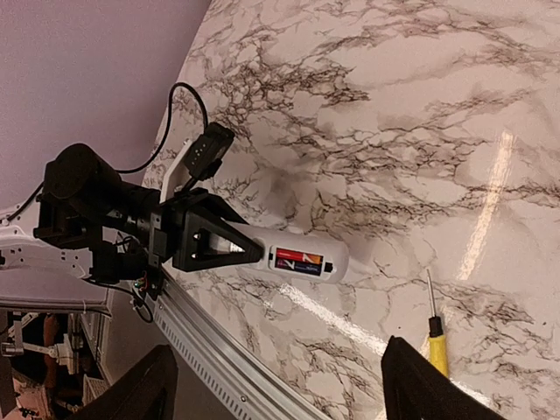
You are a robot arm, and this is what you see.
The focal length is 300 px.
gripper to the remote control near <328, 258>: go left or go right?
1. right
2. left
1

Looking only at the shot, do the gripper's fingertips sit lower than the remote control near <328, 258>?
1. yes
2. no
1

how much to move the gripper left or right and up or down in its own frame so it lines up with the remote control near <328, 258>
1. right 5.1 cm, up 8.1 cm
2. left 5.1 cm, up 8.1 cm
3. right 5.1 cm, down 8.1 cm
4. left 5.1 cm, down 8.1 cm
3

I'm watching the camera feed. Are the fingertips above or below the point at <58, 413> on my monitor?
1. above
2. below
1

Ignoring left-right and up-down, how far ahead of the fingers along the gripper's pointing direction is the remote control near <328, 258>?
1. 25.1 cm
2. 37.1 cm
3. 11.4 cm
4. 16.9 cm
4

